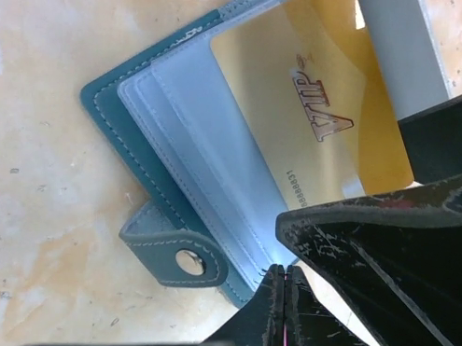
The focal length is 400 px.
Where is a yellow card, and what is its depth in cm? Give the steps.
Pixel: (297, 60)
Edges: (253, 135), (381, 79)
Apparent size = √((381 - 253)² + (135 - 79)²) = 140 px
Physical size ≈ 5.7 cm
Depth = focal length × physical size / apparent size = 400 × 5.7 / 140 = 16.3 cm
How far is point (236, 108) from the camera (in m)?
0.146
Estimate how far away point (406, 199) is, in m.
0.094
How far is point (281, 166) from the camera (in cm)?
15.9
